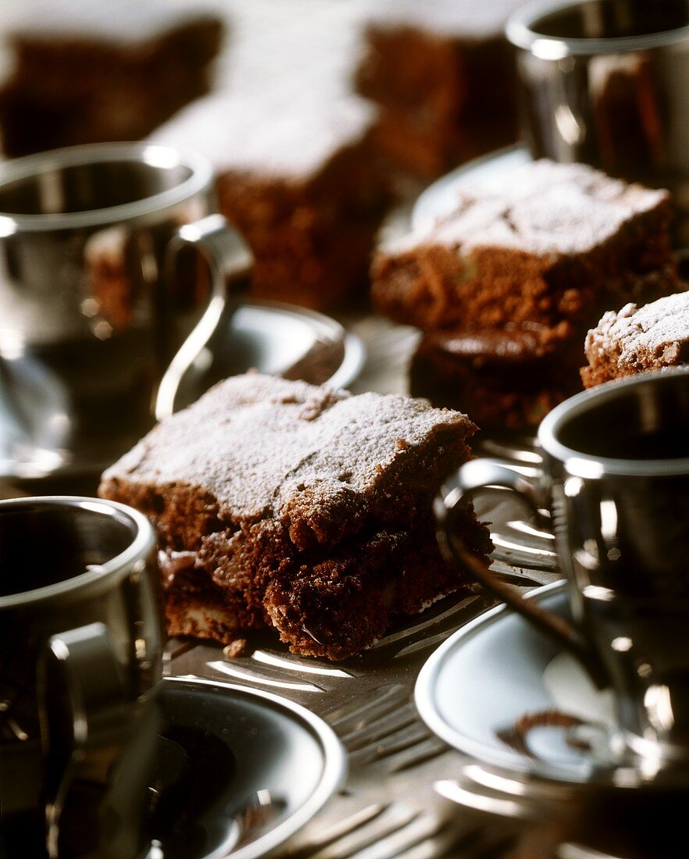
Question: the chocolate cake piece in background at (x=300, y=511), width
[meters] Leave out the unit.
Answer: 0.051

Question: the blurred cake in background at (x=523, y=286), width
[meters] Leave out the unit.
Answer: 0.066

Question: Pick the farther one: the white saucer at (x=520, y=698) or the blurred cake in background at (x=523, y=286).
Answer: blurred cake in background

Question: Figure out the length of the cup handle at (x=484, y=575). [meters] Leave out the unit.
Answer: 0.041

